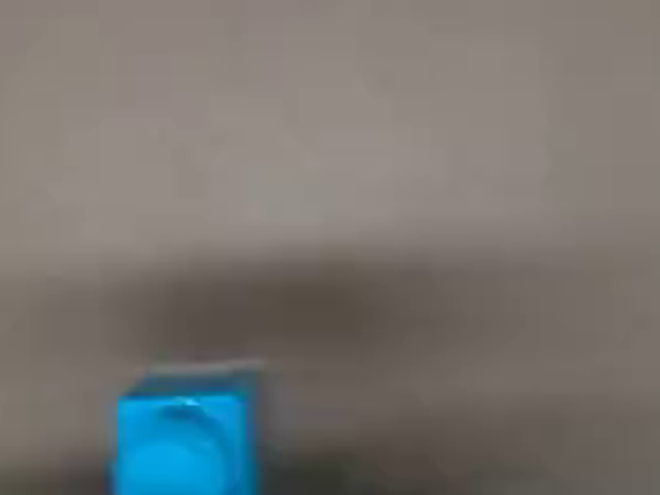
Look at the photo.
What's the depth of the spot at column 626, row 311 in this frame? No need to be exact.
Roughly 26 cm

how far the spot at column 626, row 311 from the spot at column 221, row 277
No need to be exact.
Roughly 12 cm

how far between the spot at column 587, row 385 and the spot at column 58, row 330
No need to be exact.
Roughly 15 cm

The spot at column 221, row 277 — depth? No need to be exact.
Roughly 26 cm

Estimate the distance from the camera to the spot at column 587, row 385. No need to be exact.
Roughly 26 cm

